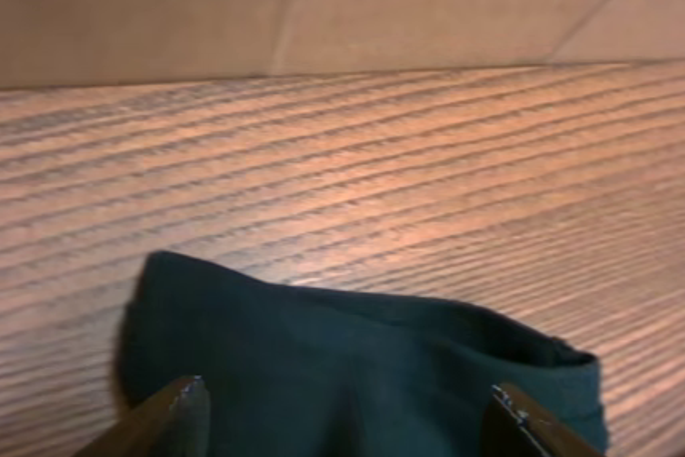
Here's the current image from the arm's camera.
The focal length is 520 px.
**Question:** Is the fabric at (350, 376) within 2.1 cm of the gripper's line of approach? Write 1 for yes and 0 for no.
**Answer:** 0

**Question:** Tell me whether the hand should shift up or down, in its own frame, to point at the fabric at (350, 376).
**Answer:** Down.

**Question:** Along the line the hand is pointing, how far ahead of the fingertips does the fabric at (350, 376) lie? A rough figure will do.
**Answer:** About 6 cm.

